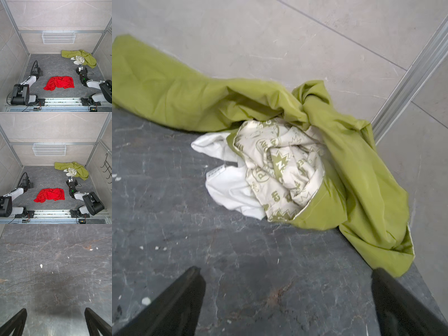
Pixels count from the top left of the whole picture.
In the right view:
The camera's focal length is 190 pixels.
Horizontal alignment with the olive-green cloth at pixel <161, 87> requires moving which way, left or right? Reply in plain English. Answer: The olive-green cloth at pixel <161, 87> lies to the gripper's left.
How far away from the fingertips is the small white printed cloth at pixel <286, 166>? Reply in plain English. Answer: Straight-line range from the fingertips to the small white printed cloth at pixel <286, 166>: 167 millimetres.
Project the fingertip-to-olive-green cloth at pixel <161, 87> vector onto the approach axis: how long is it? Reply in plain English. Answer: To be level with the olive-green cloth at pixel <161, 87>, the gripper must still advance 251 millimetres.
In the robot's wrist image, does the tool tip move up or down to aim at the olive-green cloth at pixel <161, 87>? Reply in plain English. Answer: Going by the hand-eye camera, the hand must shift toward the olive-green cloth at pixel <161, 87> up.
